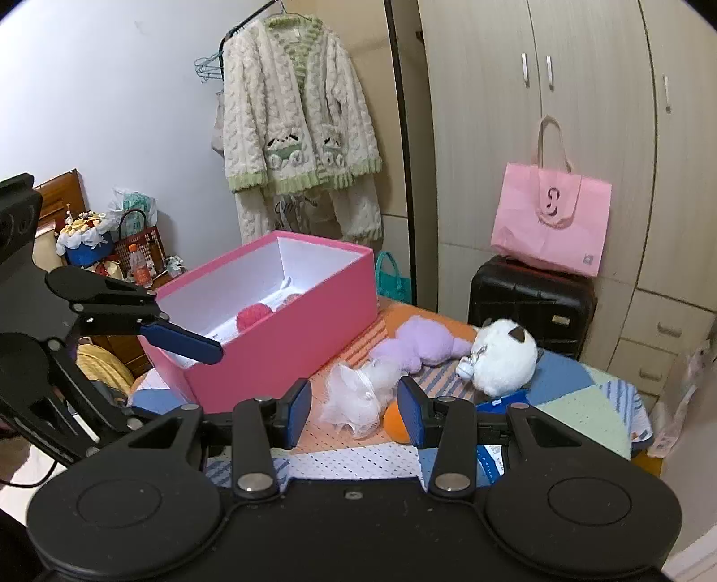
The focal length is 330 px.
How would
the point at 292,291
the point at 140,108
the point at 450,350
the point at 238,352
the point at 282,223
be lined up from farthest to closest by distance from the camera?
the point at 282,223 > the point at 140,108 > the point at 292,291 > the point at 450,350 > the point at 238,352

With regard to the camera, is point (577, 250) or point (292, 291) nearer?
point (292, 291)

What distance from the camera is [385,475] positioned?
27.6 centimetres

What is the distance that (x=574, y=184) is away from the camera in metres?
0.683

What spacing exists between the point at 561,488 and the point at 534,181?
92.3 centimetres

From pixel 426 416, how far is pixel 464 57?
1.053 m

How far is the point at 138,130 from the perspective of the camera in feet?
3.553

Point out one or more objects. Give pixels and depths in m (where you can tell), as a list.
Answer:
- robe [300, 130]: 0.951 m
- mesh puff [359, 399]

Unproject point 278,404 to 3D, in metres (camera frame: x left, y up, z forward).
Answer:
(0.025, -0.031, 0.107)

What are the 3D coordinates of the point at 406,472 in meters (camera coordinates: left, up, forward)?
(-0.049, -0.146, 0.276)

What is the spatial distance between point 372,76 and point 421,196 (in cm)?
52.1

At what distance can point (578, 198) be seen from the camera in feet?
2.230

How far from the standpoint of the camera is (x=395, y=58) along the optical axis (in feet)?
2.191

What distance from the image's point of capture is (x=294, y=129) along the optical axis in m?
0.937

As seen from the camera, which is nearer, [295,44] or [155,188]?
[295,44]

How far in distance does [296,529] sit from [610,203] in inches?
36.55

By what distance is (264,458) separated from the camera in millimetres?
66

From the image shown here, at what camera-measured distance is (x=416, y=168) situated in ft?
3.944
